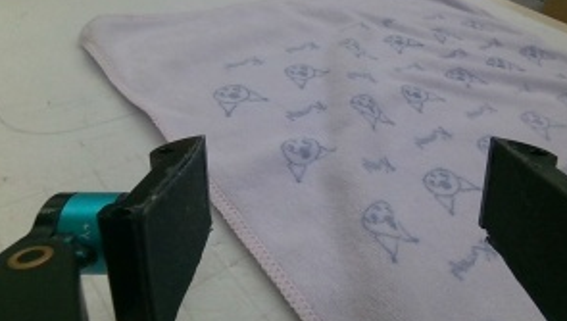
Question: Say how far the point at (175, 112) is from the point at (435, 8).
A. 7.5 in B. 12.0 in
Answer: B

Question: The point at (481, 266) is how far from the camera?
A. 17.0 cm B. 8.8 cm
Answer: A

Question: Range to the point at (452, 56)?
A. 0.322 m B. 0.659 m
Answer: A

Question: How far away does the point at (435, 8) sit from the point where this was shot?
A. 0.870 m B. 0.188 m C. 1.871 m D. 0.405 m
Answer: D

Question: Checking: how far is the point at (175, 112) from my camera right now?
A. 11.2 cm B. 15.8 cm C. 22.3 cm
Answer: C

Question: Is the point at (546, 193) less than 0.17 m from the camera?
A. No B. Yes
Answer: B

